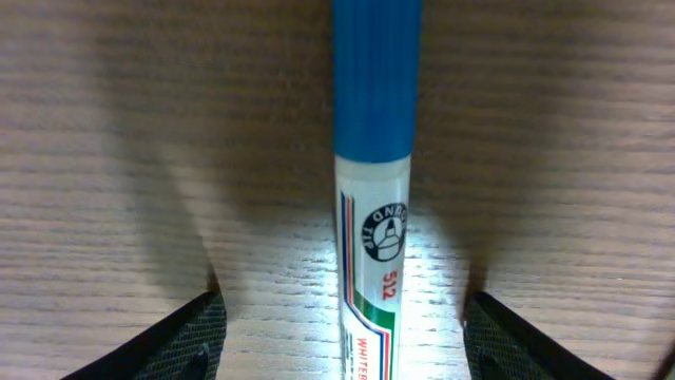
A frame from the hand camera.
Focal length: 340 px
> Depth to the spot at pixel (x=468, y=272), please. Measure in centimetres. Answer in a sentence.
The distance from the camera to the spot at pixel (x=468, y=272) is 9.0 cm.
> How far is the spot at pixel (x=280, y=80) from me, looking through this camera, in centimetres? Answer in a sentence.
In camera coordinates, the spot at pixel (x=280, y=80) has a depth of 6.8 cm.
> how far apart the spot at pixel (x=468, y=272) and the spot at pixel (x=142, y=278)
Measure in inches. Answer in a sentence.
As the crow flies, the spot at pixel (x=468, y=272) to the spot at pixel (x=142, y=278) is 3.4 in.
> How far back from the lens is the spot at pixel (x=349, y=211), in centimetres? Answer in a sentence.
From where the picture was taken, the spot at pixel (x=349, y=211) is about 7.1 cm away.
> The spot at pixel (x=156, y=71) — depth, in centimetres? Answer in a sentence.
The camera sees the spot at pixel (x=156, y=71) at a depth of 6.7 cm.
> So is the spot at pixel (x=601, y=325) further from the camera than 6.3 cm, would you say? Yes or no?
yes
